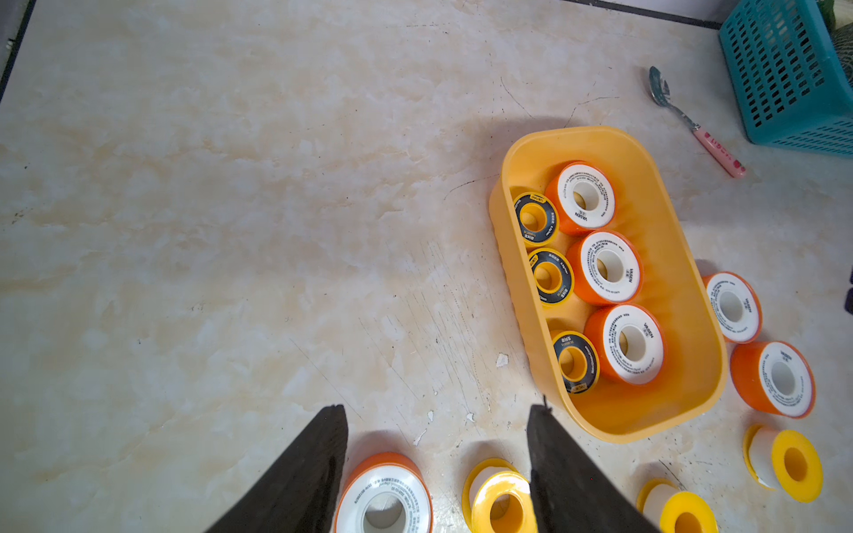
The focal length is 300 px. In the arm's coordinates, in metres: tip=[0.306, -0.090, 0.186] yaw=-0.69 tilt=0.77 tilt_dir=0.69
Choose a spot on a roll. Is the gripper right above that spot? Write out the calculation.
Roll: pixel (771, 372)
Where the gripper would land: (394, 378)
Gap right in the picture ≈ 0.383 m
Gap up in the picture ≈ -0.002 m
Picture right, in the arm's axes = (cos(yaw), sin(yaw)) = (cos(-0.69), sin(-0.69)) = (0.771, -0.637)
Picture up, in the arm's axes = (-sin(yaw), cos(yaw)) = (0.637, 0.771)
Move = gap right × picture right + gap up × picture up = 0.383 × (0.771, -0.637) + (-0.002) × (0.637, 0.771) = (0.294, -0.246) m
New position = tip + move = (0.306, -0.090) + (0.294, -0.246) = (0.600, -0.336) m
Length of the move = √(0.294² + (-0.246)²) = 0.383 m
Lined up (within 0.02 m)? 0.383 ≥ 0.02, so no
